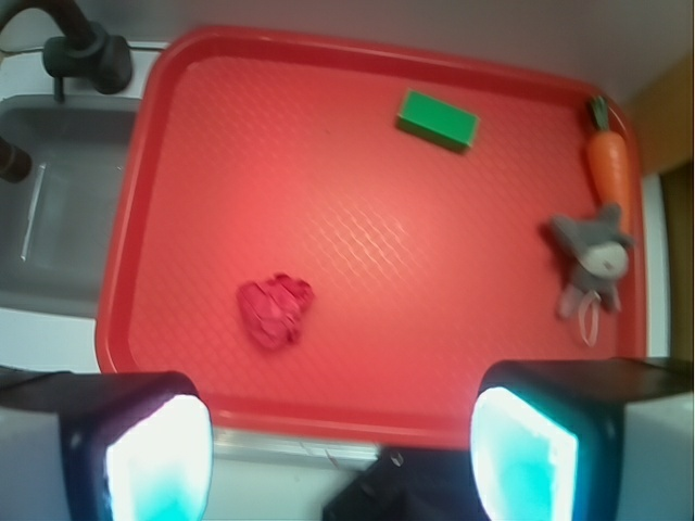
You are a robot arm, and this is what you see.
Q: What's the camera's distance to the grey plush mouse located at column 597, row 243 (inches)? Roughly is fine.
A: Depth: 11 in.
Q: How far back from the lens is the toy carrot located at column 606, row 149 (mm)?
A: The camera is 313 mm from the toy carrot located at column 606, row 149.
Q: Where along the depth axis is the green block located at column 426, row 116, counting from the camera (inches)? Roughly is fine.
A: Approximately 13 in.
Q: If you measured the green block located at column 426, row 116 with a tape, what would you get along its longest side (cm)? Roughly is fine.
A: My estimate is 7 cm.
